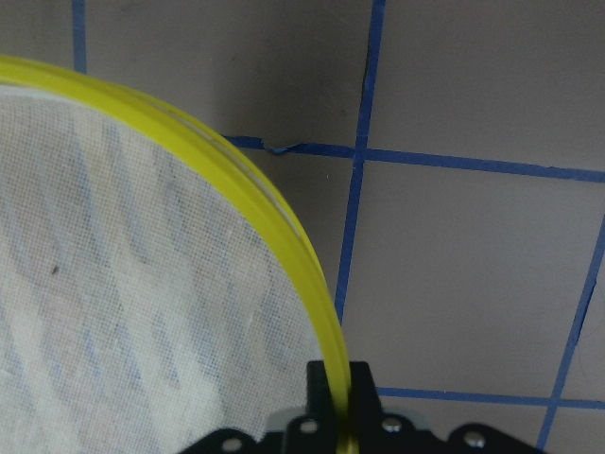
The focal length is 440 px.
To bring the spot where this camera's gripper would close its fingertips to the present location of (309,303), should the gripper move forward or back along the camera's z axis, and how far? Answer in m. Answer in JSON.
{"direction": "back", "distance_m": 0.022}

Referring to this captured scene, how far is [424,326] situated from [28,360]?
340 millimetres

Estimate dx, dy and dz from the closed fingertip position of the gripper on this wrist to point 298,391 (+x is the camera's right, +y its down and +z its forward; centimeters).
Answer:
(-1.5, 1.0, 2.4)

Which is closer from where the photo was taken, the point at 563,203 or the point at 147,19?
the point at 147,19

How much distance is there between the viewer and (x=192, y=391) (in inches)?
7.50

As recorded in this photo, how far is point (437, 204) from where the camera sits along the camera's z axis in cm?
39.6

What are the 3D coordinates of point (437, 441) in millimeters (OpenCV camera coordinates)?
(33, 56, 112)

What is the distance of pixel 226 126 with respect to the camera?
0.373m

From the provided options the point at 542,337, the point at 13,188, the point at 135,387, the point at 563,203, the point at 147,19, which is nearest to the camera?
the point at 13,188

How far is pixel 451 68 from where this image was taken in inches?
14.35

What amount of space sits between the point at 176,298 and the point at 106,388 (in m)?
0.053

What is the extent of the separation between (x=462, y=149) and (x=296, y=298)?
0.268 metres

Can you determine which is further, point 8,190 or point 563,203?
point 563,203

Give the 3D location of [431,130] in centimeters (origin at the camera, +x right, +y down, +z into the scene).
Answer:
(10.7, -8.1, 37.8)

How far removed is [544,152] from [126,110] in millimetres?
369

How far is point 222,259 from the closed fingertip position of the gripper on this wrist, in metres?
0.067

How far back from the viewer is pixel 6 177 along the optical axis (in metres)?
0.166

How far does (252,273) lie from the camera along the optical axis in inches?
6.95

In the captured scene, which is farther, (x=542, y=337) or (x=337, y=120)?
(x=542, y=337)

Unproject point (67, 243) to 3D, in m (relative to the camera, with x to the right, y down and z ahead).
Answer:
(-0.097, 0.008, 0.175)

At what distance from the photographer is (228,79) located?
14.28 inches

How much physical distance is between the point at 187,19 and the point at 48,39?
0.114 m

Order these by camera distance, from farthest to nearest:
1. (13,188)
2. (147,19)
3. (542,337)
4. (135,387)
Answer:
(542,337)
(147,19)
(135,387)
(13,188)

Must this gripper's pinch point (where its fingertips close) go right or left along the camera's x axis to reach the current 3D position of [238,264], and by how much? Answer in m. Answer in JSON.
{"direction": "left", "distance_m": 0.039}

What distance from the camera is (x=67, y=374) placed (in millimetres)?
190

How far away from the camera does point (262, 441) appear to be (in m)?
0.113

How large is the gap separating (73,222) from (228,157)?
0.082 m
